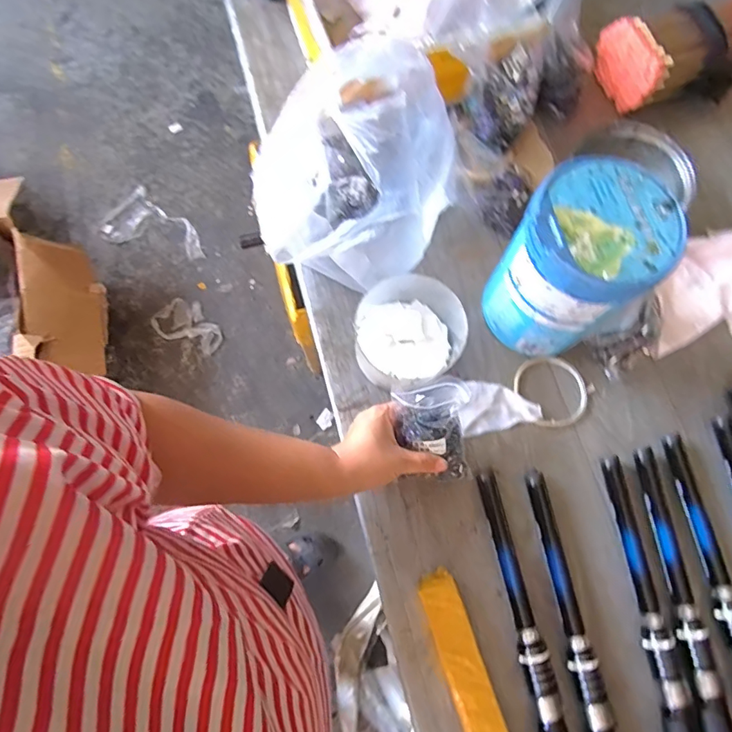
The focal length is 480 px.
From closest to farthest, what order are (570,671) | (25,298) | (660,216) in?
(660,216) < (570,671) < (25,298)

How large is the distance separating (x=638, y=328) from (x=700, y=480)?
0.177 m

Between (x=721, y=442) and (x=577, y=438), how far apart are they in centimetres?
15.3

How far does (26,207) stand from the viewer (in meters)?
1.437

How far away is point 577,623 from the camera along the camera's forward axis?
0.464 metres

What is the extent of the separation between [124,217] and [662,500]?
1.536 meters

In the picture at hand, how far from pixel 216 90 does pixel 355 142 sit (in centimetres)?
152.3

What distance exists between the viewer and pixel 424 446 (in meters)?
0.469

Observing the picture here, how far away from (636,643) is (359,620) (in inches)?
20.05

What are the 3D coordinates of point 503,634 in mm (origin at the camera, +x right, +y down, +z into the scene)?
(137, 267, 482)

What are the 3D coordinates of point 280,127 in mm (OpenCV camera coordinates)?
(-102, -283, 575)

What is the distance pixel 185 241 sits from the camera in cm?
144.8

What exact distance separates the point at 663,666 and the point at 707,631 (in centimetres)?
5.5

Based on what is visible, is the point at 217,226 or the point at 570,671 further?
the point at 217,226

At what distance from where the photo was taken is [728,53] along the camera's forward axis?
62.0cm

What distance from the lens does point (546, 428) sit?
1.774ft

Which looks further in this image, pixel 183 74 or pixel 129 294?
pixel 183 74

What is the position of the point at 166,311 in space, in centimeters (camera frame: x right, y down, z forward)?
(-57.3, -15.7, 139.7)

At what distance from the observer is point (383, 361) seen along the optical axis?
1.787 feet

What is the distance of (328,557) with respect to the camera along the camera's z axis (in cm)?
120.2

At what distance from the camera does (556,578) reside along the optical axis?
48.1cm

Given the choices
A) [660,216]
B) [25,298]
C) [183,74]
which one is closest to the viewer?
[660,216]
